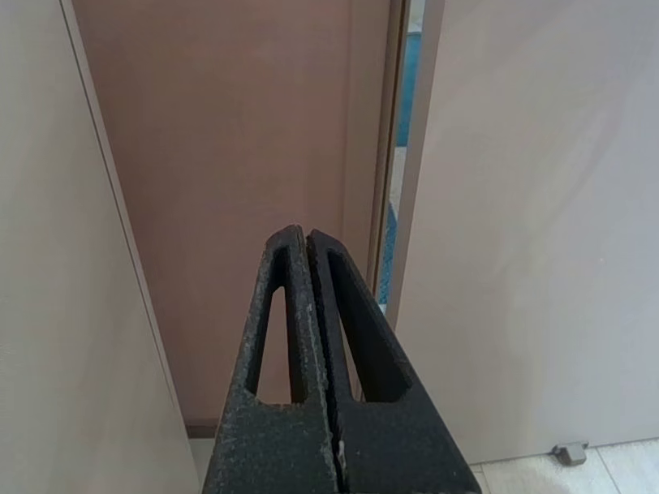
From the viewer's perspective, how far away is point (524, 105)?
0.513 m

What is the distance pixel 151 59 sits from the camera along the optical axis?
0.561 metres

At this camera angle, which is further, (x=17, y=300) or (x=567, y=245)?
(x=567, y=245)

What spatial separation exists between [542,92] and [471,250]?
7.13 inches

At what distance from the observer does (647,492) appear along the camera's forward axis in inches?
35.01

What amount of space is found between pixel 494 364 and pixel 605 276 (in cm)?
18.0

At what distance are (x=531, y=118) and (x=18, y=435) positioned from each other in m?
0.497

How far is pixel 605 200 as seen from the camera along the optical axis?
596 millimetres

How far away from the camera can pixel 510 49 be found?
47.9 centimetres

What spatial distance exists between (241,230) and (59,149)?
1.142ft

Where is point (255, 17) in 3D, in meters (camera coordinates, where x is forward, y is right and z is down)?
(0.555, -0.080, -0.241)

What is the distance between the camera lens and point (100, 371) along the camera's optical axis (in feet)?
1.448

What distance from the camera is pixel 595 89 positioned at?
514 mm

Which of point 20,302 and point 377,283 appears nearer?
point 20,302

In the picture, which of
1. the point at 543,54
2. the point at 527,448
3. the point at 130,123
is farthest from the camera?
the point at 527,448

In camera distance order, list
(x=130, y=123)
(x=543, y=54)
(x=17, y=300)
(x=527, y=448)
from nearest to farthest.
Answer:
(x=17, y=300), (x=543, y=54), (x=130, y=123), (x=527, y=448)

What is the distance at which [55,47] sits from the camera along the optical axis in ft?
1.299

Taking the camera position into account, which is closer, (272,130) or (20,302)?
(20,302)

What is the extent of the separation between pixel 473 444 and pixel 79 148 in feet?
2.444

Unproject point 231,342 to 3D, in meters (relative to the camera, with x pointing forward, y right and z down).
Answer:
(0.848, -0.162, 0.157)

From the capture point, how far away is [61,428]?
353 mm

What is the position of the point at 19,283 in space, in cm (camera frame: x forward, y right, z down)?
(30.7, -19.4, 2.3)

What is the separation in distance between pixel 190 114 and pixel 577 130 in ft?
1.327
